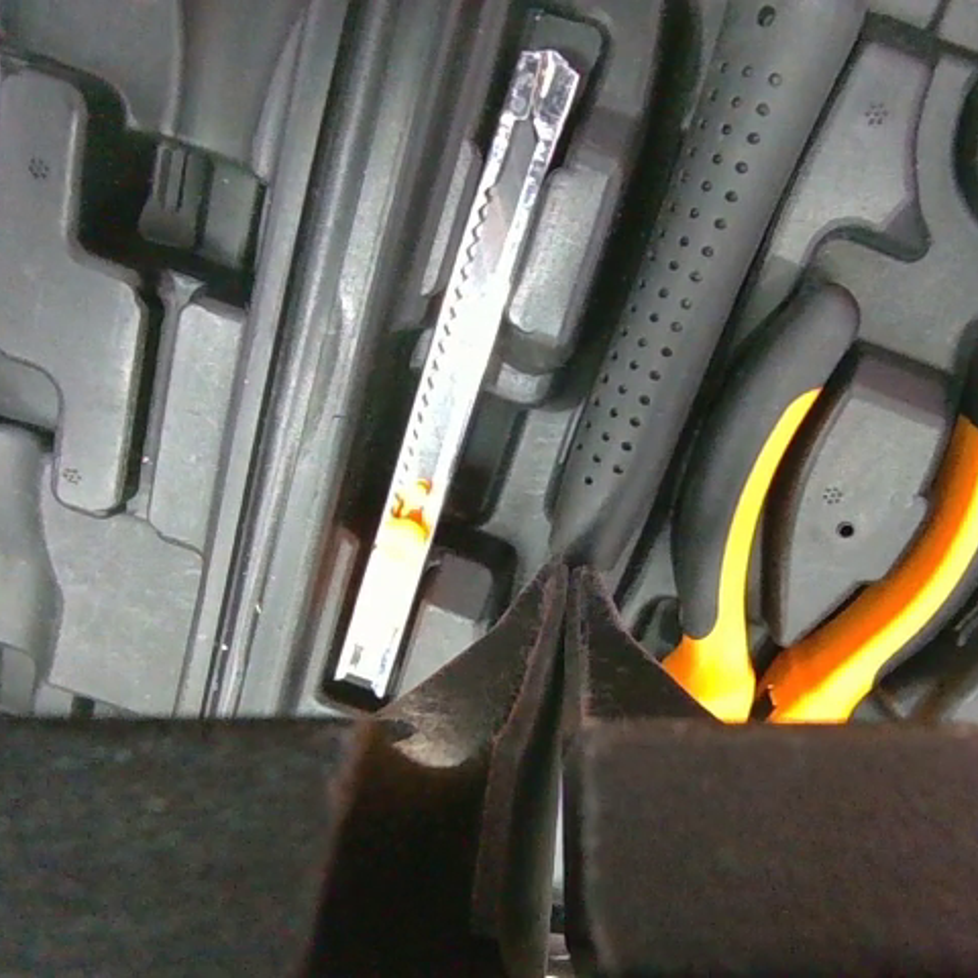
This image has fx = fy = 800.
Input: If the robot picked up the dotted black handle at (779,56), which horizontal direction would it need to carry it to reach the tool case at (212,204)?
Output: left
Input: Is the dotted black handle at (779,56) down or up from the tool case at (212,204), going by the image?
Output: up
